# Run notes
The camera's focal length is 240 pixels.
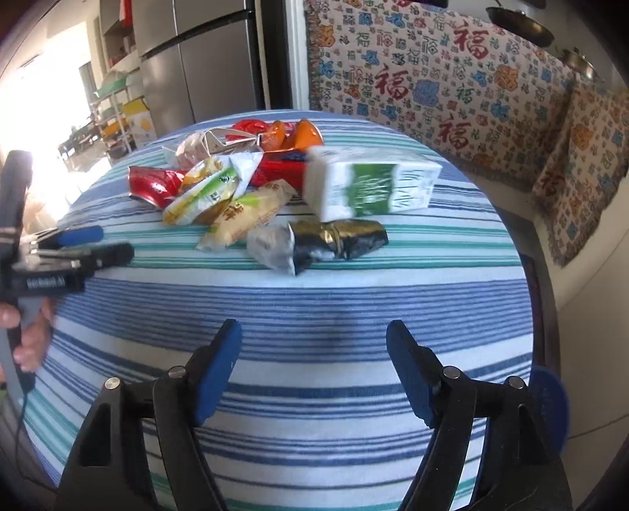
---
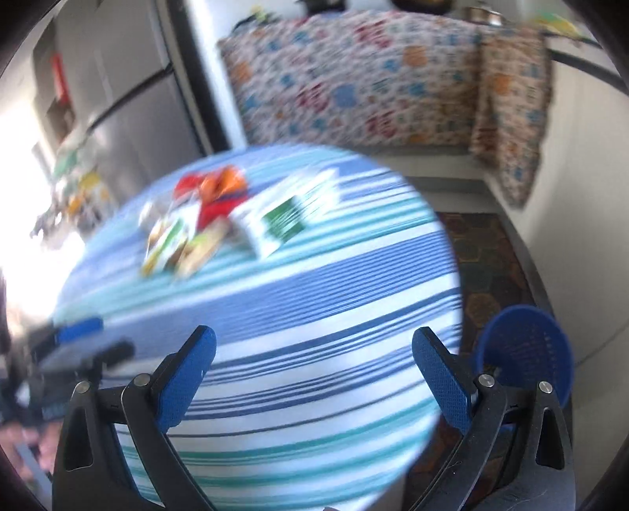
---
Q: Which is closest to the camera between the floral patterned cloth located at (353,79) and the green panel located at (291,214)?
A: Of the floral patterned cloth located at (353,79) and the green panel located at (291,214), the shallower in depth is the green panel.
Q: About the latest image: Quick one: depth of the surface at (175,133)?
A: The depth of the surface at (175,133) is 0.821 m.
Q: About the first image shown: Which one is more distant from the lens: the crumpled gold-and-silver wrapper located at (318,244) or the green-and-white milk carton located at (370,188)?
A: When the crumpled gold-and-silver wrapper located at (318,244) and the green-and-white milk carton located at (370,188) are compared by camera distance, the farther is the green-and-white milk carton.
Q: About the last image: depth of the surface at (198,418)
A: The range from the camera to the surface at (198,418) is 0.146 m.
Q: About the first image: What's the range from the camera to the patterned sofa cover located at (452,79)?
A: The distance from the camera to the patterned sofa cover located at (452,79) is 0.507 m.
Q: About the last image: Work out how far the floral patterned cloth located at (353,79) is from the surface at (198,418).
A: The distance of the floral patterned cloth located at (353,79) from the surface at (198,418) is about 0.923 m.
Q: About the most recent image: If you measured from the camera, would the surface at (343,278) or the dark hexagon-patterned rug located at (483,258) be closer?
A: Of the surface at (343,278) and the dark hexagon-patterned rug located at (483,258), the camera is closer to the surface at (343,278).
